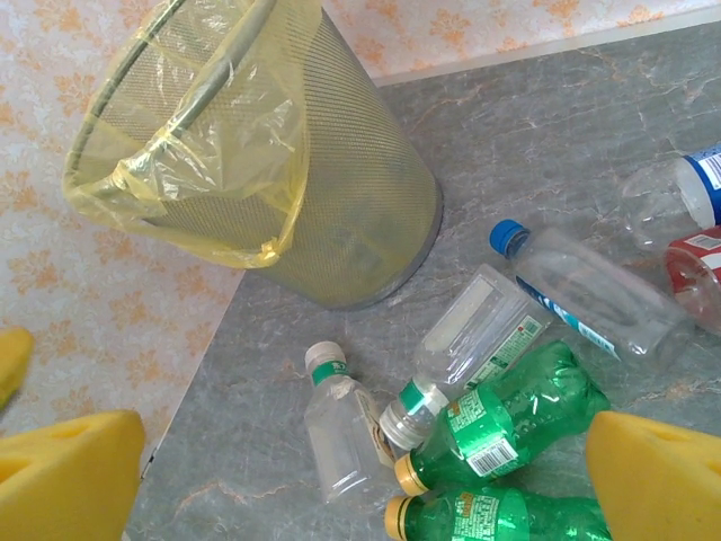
Name the side of the green bottle at (489,433) where the blue-labelled bottle at (602,299) is, right or left.
Answer: right
If I want to set a napkin beside the blue-labelled bottle at (602,299) on the side away from the green bottle at (489,433), which side of the blue-labelled bottle at (602,299) is that in the image, left or right?
Answer: right
